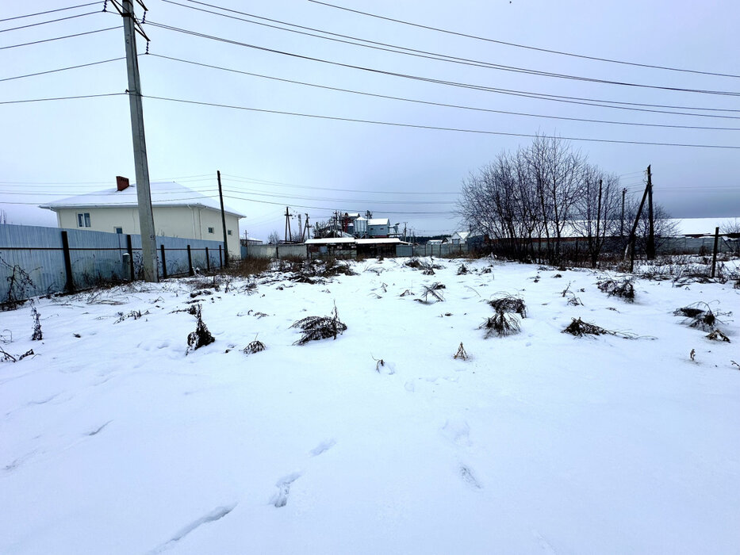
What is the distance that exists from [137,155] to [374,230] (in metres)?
54.5

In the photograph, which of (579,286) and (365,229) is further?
(365,229)

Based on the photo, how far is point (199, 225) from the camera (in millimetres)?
22625

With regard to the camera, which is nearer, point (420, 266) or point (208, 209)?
point (420, 266)

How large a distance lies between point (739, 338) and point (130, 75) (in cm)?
1484

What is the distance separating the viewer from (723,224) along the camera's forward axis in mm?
39656

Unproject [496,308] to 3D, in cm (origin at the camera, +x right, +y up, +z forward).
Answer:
(193, -48, 449)

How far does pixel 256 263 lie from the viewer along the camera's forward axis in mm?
16562

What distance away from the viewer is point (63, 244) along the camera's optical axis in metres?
7.91

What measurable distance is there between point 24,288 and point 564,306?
11.3 m

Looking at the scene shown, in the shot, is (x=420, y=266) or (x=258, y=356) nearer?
(x=258, y=356)

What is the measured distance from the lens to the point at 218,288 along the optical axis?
8.65 m

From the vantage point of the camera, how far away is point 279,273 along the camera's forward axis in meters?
13.1

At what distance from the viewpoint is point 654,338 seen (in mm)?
3271

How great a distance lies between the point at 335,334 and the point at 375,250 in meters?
36.3

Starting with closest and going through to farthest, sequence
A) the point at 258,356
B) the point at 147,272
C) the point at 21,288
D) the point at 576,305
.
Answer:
the point at 258,356 → the point at 576,305 → the point at 21,288 → the point at 147,272

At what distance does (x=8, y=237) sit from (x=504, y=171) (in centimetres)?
1718

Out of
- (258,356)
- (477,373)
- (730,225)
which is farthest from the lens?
(730,225)

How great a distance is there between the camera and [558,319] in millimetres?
4074

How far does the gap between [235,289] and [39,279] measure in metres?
4.42

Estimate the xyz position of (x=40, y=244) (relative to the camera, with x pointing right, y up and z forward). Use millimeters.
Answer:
(-8201, 820, 7355)

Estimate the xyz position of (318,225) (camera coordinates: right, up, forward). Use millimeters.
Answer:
(-10544, 10625, 60375)

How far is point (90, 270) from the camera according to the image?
890 cm
